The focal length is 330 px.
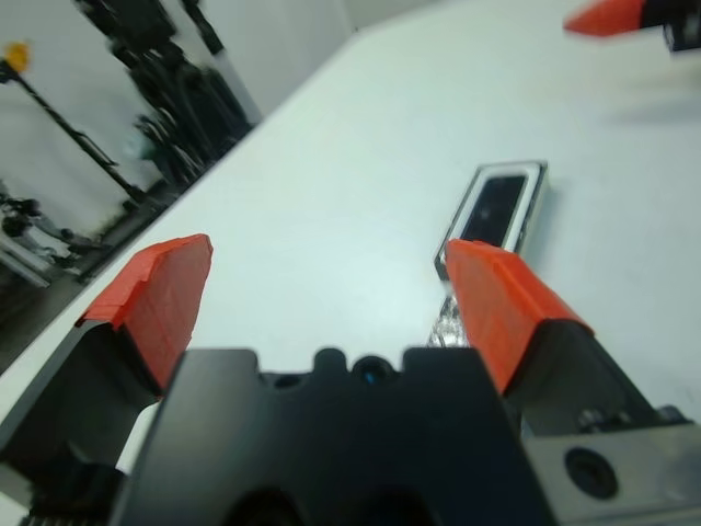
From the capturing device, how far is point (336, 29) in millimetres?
2558

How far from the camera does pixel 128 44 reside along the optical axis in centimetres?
122.0

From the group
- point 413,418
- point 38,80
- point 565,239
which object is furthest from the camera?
point 38,80

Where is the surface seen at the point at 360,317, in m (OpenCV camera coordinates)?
(0.023, 0.031, 0.254)

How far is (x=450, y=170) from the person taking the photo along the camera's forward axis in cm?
32.8

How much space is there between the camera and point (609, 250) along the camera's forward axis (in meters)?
0.20

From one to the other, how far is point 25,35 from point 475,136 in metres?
2.68

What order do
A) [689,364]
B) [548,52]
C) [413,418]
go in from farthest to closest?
[548,52]
[689,364]
[413,418]

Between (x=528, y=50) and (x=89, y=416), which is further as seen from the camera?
(x=528, y=50)

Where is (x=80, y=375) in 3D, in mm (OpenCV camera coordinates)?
(-51, 20, 67)

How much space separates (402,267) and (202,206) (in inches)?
16.24

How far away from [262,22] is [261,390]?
2783 mm

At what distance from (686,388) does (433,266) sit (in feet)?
0.50

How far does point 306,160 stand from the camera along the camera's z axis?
1.629 feet

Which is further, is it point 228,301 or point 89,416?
point 228,301

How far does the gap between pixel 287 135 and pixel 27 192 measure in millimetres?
2302

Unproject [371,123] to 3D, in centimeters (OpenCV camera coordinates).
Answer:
(6.0, -22.4, 48.2)

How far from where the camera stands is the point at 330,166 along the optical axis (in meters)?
0.45

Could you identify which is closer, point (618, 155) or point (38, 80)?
point (618, 155)

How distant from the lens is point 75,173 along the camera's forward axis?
213.7 cm

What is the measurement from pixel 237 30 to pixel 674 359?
8.749ft

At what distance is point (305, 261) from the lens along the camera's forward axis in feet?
1.09

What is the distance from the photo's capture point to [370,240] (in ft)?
1.02
